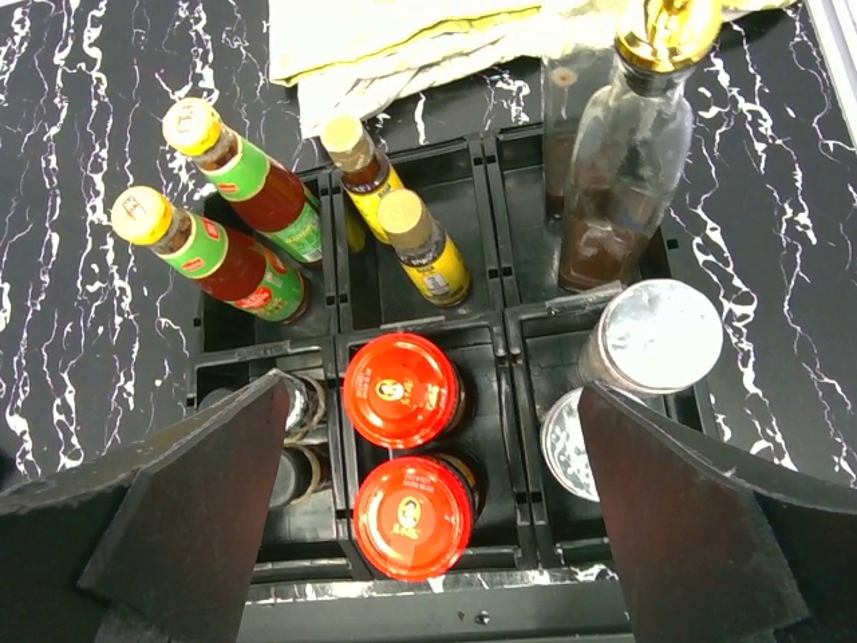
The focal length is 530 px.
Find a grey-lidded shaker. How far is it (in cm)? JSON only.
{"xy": [656, 340], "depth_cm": 26.2}
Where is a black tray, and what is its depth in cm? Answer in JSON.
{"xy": [474, 342], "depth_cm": 37.8}
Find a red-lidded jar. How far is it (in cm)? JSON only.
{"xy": [403, 385], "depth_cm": 29.4}
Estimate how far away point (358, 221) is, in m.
0.425
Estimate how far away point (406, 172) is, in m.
0.449
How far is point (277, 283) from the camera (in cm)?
41.4
